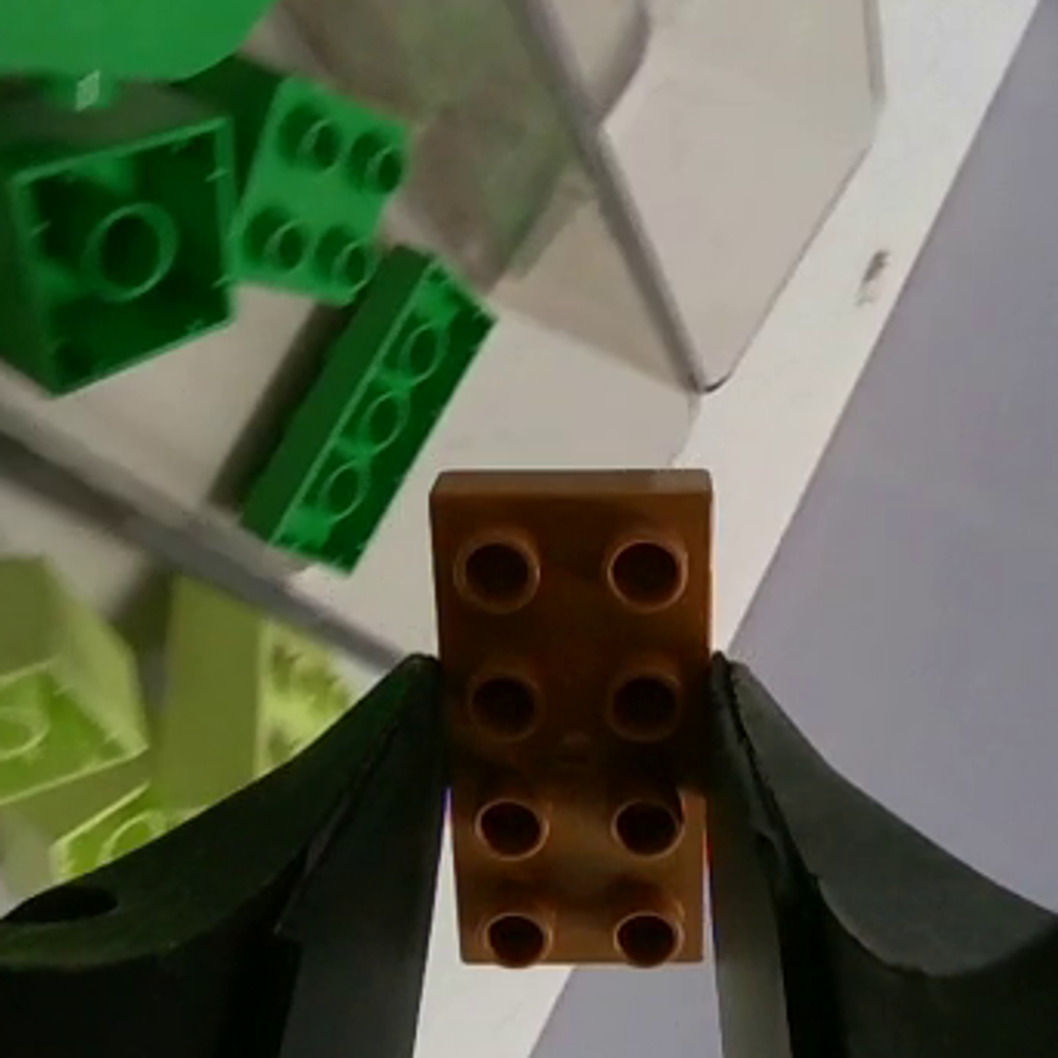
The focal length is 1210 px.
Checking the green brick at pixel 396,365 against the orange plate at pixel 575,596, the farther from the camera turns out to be the green brick.
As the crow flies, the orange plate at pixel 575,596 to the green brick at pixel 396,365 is 4.7 in.
